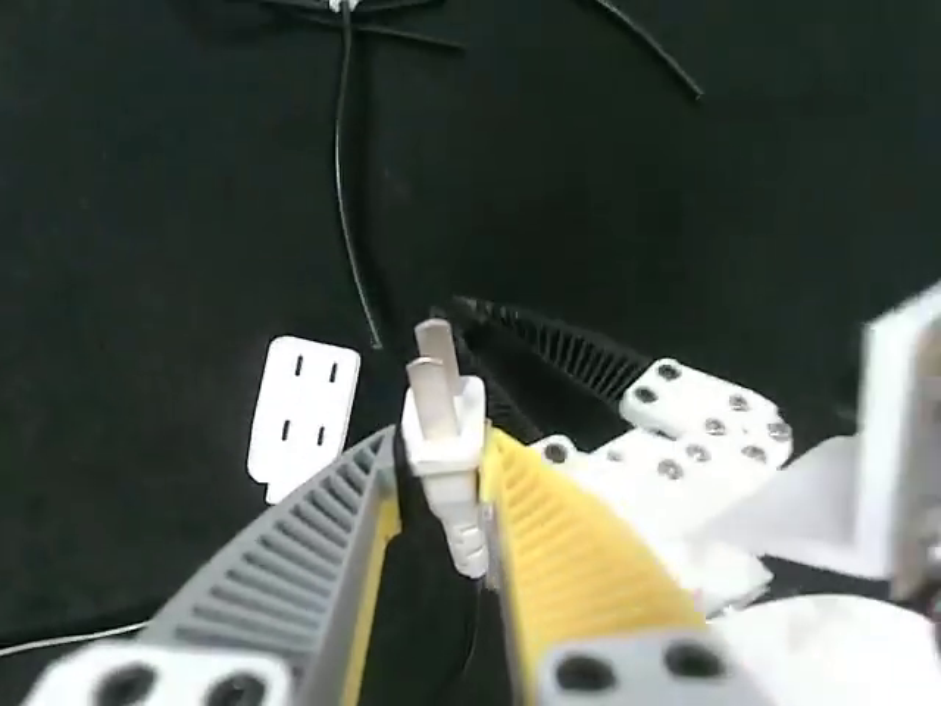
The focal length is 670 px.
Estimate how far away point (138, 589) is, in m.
0.23
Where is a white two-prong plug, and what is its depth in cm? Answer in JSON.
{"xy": [446, 403], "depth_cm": 11.8}
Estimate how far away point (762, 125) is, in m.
0.31
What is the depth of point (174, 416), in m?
0.23
